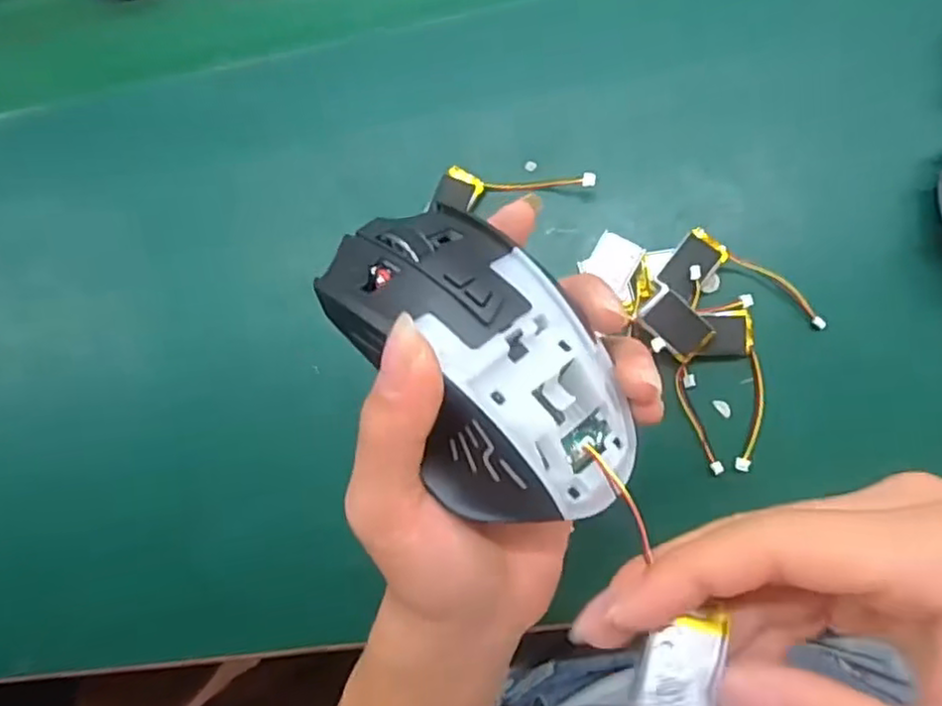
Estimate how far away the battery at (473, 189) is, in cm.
32.9
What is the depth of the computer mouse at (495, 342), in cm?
21.0
